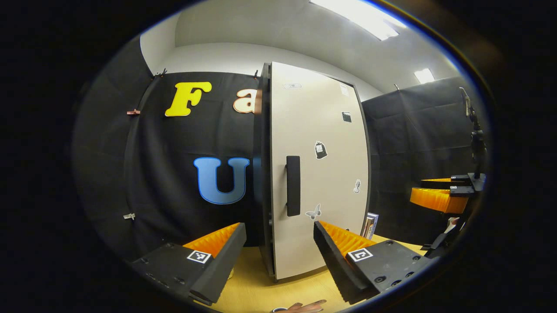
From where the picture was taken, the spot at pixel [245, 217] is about 74.6cm away.
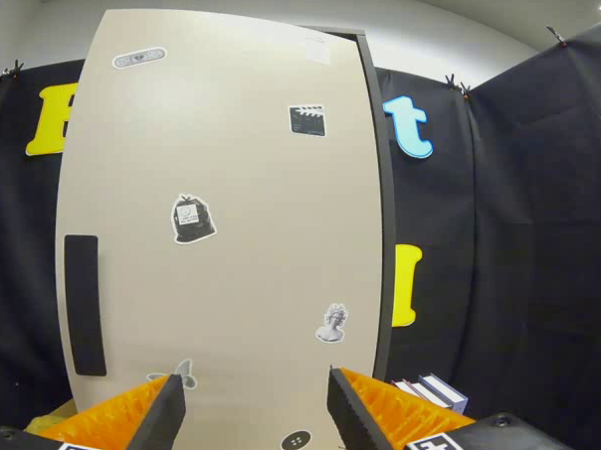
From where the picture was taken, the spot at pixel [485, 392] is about 79.2cm away.
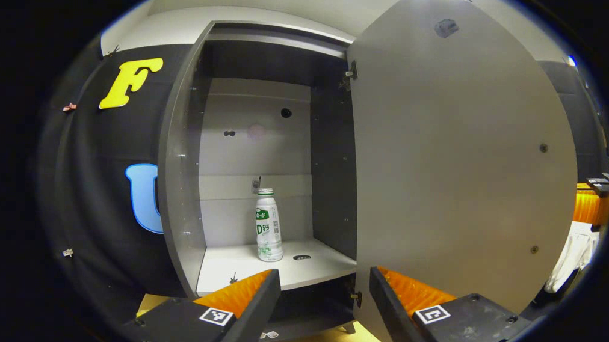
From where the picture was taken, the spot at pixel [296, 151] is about 65.4cm away.
